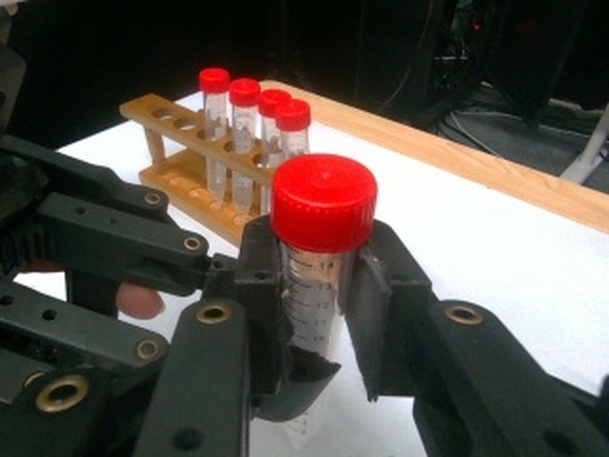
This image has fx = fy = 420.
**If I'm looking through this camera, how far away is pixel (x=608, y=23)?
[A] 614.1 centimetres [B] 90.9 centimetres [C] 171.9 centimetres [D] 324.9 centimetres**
C

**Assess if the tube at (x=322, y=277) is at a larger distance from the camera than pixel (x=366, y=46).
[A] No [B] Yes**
A

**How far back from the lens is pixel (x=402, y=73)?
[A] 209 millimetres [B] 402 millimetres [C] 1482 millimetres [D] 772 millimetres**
C

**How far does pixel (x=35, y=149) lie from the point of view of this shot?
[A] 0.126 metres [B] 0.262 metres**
A

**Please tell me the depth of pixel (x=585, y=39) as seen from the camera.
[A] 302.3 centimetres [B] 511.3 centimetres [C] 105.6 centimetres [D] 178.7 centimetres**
D

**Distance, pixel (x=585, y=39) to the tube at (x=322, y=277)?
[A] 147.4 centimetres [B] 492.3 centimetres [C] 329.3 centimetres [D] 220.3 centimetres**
D

